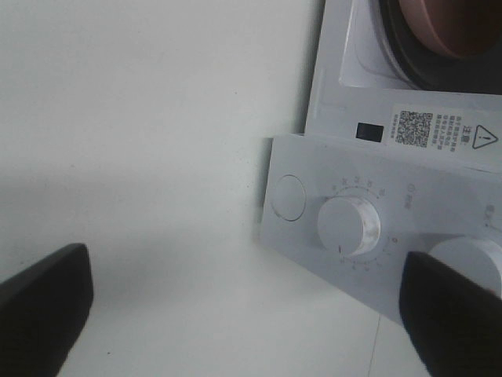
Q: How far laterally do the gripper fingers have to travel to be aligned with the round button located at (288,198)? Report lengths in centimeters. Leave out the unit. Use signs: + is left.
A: -3.2
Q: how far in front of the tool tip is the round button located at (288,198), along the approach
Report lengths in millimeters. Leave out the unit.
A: 173
